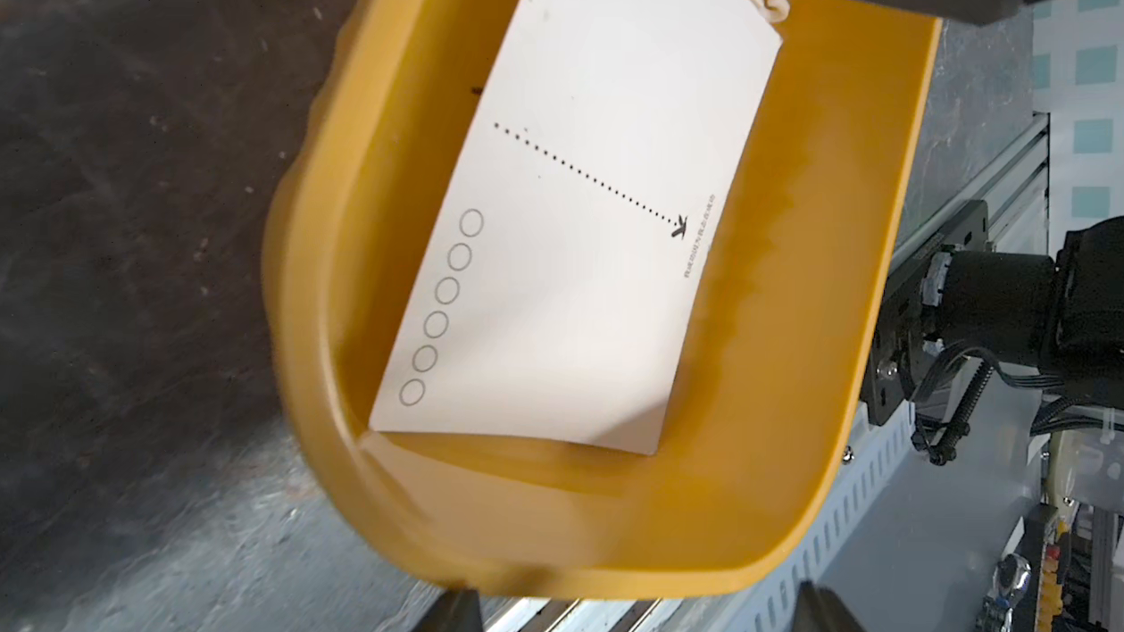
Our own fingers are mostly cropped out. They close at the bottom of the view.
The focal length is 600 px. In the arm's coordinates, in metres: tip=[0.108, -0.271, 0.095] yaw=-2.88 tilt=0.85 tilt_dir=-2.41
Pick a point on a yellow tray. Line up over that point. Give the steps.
Yellow tray: pixel (696, 495)
Spot straight below the gripper: (578, 588)
Offset right in the picture: about 0.068 m
Offset up in the picture: about -0.016 m (measured parallel to the ground, though from here the point appears above the landing spot)
Picture right, in the arm's axes = (cos(yaw), sin(yaw)) = (cos(-2.88), sin(-2.88)) = (-0.966, -0.259)
Picture up, in the arm's axes = (-sin(yaw), cos(yaw)) = (0.259, -0.966)
Move = offset right * picture right + offset up * picture up = 0.068 * (-0.966, -0.259) + (-0.016) * (0.259, -0.966) = (-0.070, -0.002) m
Target = tip + move = (0.108, -0.271) + (-0.070, -0.002) = (0.038, -0.273) m
Distance to move = sqrt((-0.070)^2 + (-0.002)^2) = 0.070 m
Lined up to begin with (within 0.02 m)? 0.070 >= 0.02, so no
